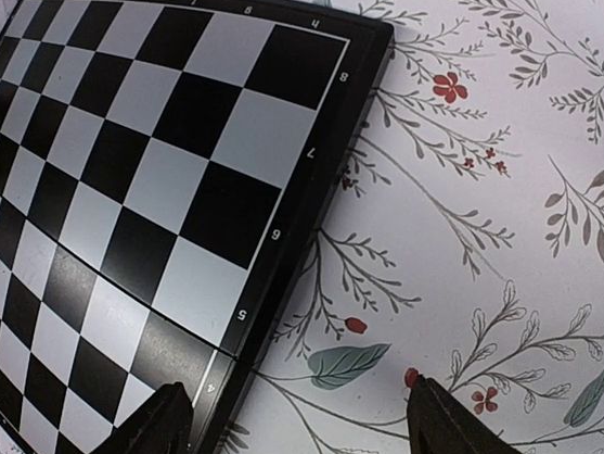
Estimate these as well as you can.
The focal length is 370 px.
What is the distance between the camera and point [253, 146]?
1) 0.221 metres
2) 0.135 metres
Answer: 2
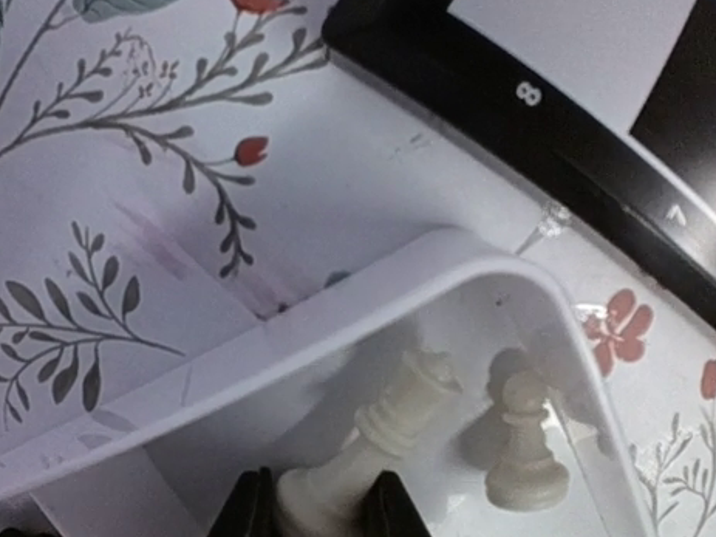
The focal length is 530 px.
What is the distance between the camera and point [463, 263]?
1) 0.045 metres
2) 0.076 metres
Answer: 2
